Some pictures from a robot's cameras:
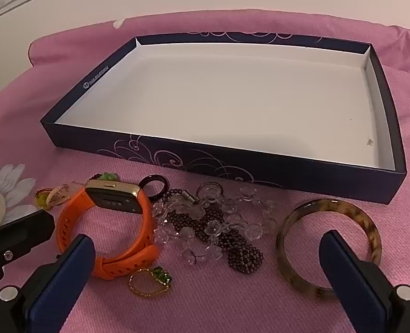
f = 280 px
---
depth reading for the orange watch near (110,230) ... 17.4 centimetres
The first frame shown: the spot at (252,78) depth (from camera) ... 27.4 centimetres
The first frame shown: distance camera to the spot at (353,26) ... 28.8 centimetres
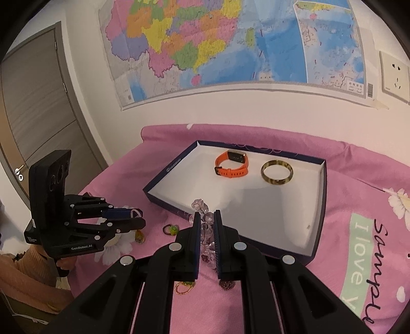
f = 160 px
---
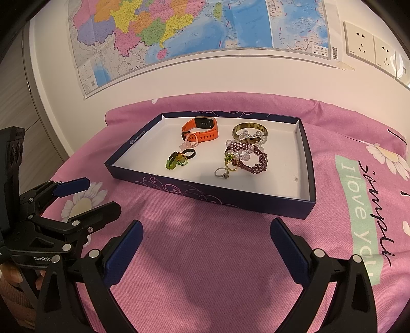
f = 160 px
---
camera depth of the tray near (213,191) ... 16.2 centimetres
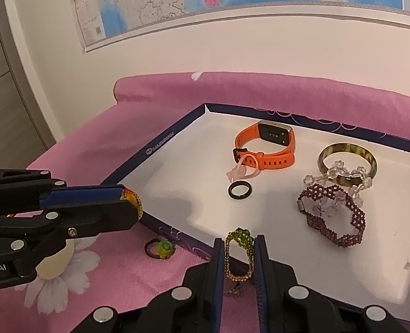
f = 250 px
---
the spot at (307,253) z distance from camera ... 17.1 centimetres
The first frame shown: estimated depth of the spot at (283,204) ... 16.9 centimetres
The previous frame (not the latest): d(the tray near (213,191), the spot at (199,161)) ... 8.4 centimetres
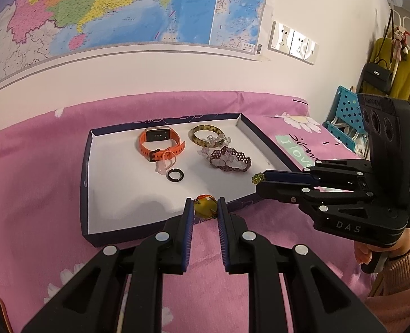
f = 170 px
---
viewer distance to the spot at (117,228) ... 17.0 centimetres
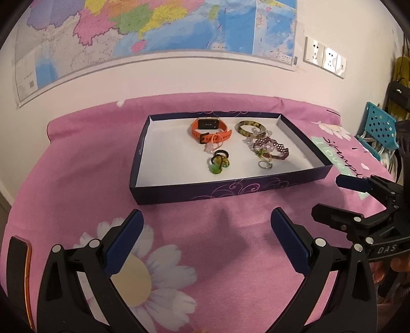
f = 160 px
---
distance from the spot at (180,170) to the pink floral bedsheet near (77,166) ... 20.0 centimetres
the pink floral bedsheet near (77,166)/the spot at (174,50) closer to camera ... the pink floral bedsheet near (77,166)
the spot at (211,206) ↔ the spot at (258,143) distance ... 15.0 centimetres
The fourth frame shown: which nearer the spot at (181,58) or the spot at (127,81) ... the spot at (181,58)
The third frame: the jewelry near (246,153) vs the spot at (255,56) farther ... the spot at (255,56)
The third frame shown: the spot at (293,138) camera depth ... 24.0 centimetres
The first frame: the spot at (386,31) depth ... 27.3 centimetres
